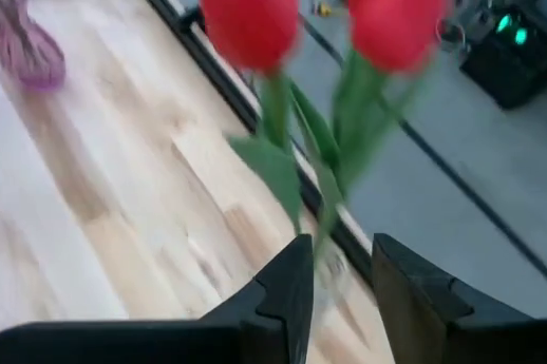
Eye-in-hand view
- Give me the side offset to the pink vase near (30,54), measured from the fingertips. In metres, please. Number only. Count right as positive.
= -0.316
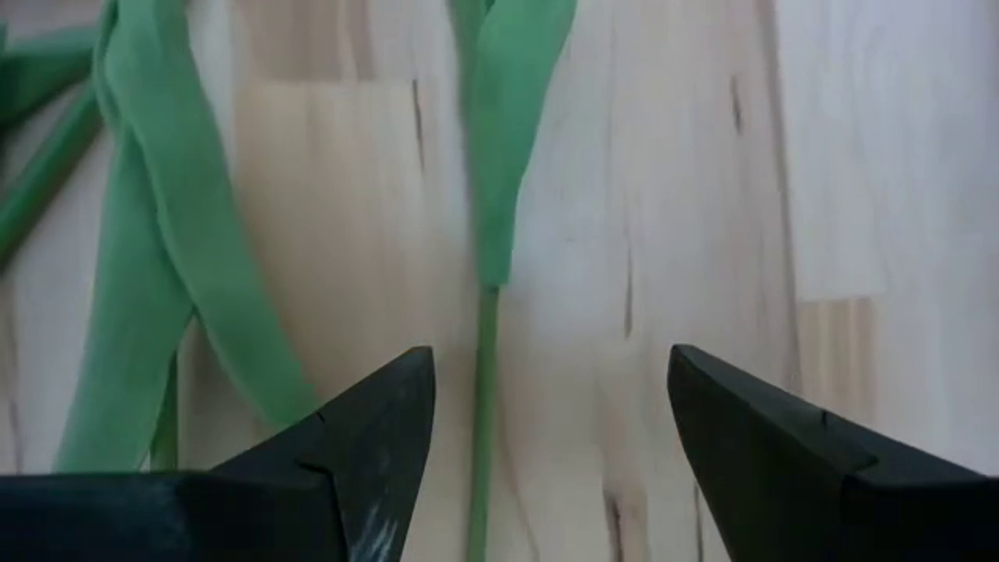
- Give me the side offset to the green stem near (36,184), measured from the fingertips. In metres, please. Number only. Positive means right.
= -0.105
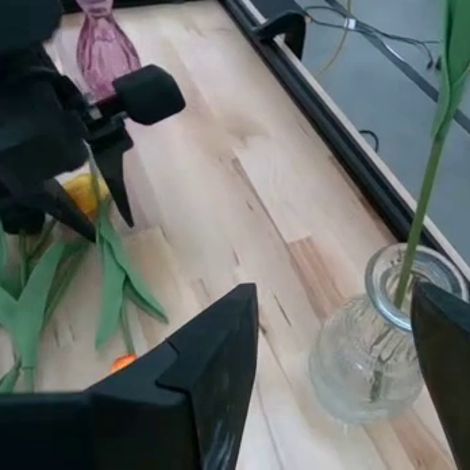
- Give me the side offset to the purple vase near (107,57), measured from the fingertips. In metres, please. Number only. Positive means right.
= -0.196
